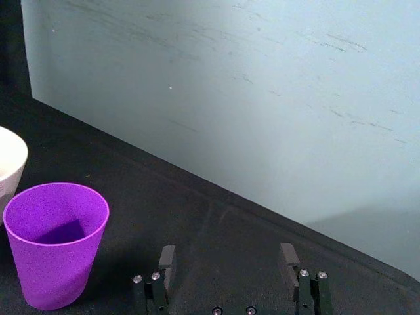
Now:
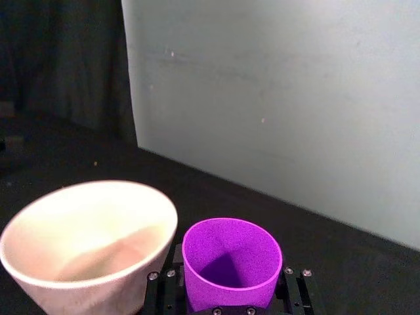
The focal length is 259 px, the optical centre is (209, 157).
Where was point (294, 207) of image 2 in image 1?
[173, 168]
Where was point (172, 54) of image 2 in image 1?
out of view
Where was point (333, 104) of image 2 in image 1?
[233, 81]
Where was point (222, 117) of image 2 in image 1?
[131, 78]
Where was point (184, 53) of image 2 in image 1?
[93, 0]
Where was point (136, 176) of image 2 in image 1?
[9, 123]
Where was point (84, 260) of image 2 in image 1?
out of view
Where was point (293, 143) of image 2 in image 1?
[195, 114]
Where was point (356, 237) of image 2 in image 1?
[220, 196]
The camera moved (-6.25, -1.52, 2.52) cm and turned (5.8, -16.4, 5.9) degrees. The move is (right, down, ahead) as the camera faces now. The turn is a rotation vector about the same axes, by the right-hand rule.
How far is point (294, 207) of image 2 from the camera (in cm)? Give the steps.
In image 1: (173, 168)
Lens distortion: small
With the camera's turn undone = (173, 168) rotated by (-5.8, 16.4, -5.9) degrees = (250, 194)
Disparity in x = 250 - 294 = -44 px
Pixels from centre = 250 - 209 = 41 px
Depth = (focal length · move right - pixels from centre · move ahead) / disparity = (259 · (-6.25) - 41 · 2.52) / (-44) = (-1618.75 - 103.32) / (-44) = -1722.07 / (-44) = 39.1 cm
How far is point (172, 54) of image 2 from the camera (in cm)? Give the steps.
In image 1: out of view, so can't triangulate
Depth ≈ 80.3 cm
